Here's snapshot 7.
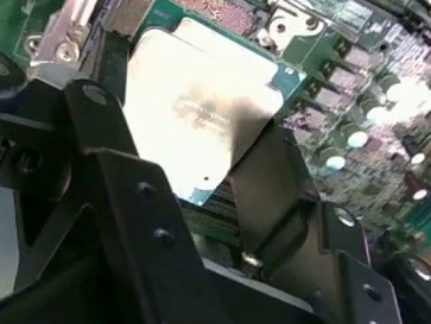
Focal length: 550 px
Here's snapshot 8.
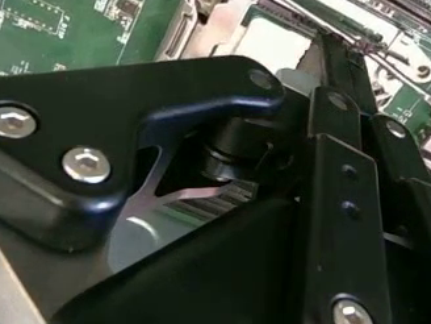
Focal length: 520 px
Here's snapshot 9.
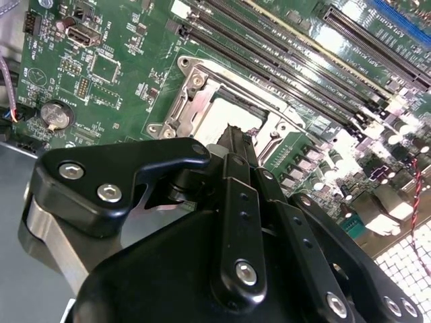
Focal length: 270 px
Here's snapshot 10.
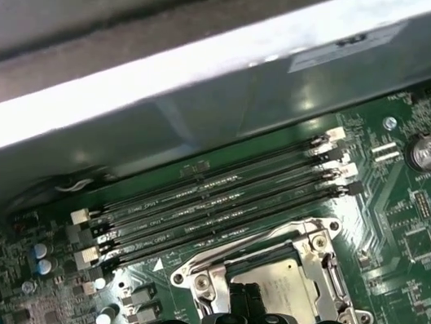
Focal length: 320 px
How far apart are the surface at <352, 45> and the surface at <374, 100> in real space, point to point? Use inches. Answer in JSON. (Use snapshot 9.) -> {"result_in": 1.7}
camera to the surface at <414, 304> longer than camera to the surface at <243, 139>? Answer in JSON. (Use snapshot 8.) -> {"result": false}
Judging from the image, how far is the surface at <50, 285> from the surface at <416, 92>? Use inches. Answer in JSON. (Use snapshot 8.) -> {"result_in": 6.2}
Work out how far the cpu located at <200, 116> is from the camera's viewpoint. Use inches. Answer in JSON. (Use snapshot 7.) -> {"result_in": 5.9}
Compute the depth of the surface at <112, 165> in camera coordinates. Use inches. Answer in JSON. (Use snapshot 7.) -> {"result_in": 3.4}
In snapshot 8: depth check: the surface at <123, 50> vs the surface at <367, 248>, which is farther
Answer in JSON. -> {"result": "surface at <123, 50>"}
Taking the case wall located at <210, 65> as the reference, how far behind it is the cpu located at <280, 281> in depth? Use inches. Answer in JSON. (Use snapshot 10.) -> {"result_in": 5.3}
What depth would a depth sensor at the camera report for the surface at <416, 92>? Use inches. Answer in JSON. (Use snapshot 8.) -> {"result_in": 7.4}
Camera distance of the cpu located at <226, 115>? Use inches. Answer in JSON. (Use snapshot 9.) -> {"result_in": 7.3}
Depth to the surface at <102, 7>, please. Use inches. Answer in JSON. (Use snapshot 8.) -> {"result_in": 7.3}
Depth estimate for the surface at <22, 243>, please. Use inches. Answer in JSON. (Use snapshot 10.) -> {"result_in": 7.3}
